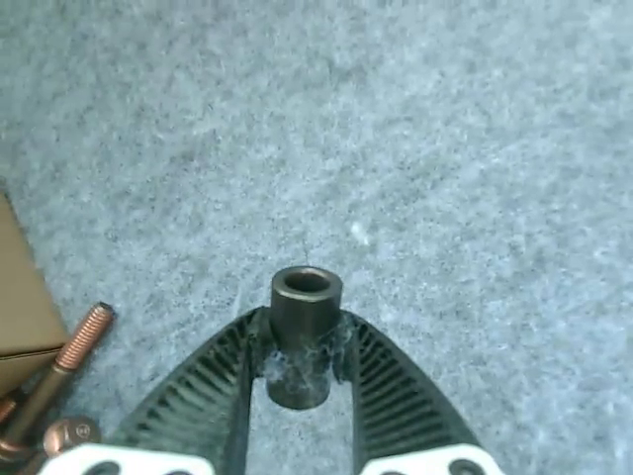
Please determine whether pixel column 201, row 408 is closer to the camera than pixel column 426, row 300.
yes
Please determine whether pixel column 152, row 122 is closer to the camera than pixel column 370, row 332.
no
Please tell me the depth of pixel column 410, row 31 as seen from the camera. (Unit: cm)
16.7 cm
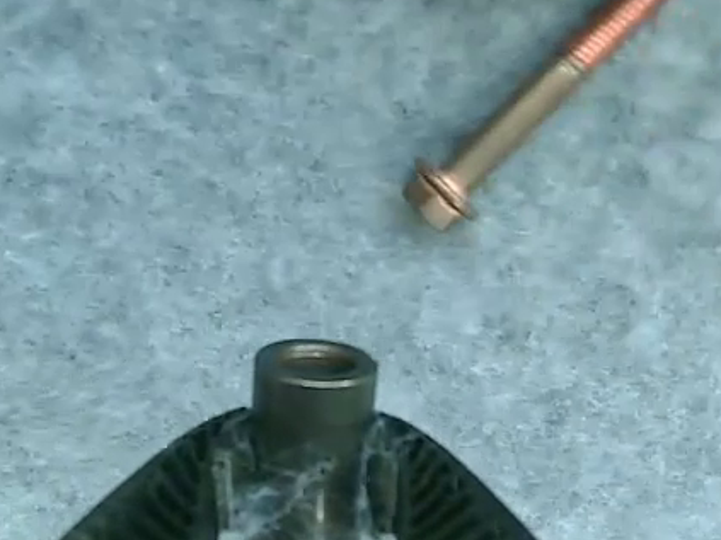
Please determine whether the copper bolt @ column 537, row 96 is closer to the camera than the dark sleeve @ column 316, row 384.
no
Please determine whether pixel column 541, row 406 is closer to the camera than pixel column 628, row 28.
no
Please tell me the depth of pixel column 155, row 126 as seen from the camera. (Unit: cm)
18.8 cm
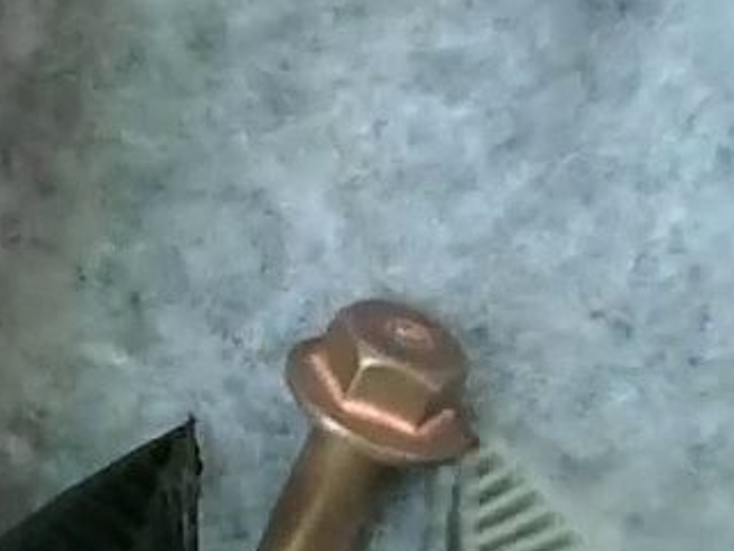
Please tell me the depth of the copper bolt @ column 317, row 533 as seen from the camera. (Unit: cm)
11.9 cm
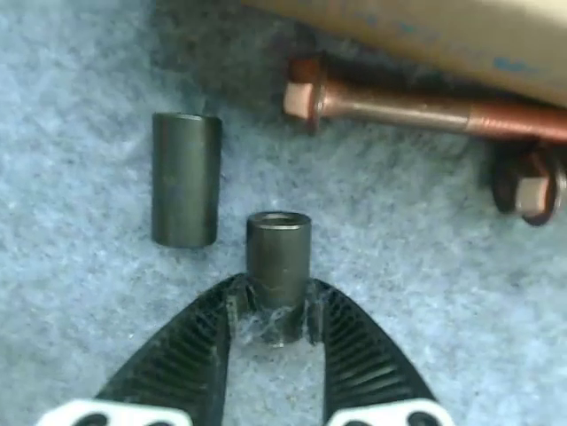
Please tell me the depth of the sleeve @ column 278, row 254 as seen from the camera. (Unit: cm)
9.8 cm
